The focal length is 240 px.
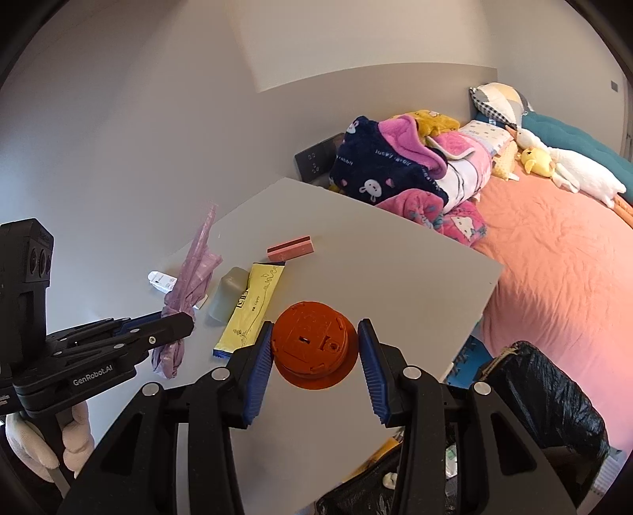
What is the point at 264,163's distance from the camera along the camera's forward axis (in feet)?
1.65

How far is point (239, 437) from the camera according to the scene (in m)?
0.19

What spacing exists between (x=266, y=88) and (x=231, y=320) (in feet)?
1.54

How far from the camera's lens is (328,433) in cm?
18.3

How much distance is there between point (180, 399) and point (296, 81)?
60.5 cm

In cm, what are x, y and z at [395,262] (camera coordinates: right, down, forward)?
(9.9, -0.5, 29.7)

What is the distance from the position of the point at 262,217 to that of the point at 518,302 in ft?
2.30

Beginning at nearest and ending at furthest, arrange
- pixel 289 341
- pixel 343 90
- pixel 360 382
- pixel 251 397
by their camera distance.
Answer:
pixel 251 397 → pixel 289 341 → pixel 360 382 → pixel 343 90

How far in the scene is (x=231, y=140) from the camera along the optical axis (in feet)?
1.41

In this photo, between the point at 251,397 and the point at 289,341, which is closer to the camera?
the point at 251,397

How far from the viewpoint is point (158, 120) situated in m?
0.31

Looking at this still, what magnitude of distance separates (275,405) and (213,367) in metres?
0.10

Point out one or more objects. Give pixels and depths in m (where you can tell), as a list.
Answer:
- worktop (396,277): 0.282 m
- black trash bag (546,404)
- orange lid (313,343): 0.103 m

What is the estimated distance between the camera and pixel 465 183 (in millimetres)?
576

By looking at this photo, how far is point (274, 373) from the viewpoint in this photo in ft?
0.78

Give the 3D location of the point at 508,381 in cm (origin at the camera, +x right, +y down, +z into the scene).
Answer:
(31.8, 19.0, 27.6)

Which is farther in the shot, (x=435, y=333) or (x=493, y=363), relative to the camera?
(x=493, y=363)

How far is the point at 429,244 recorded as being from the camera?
301 mm
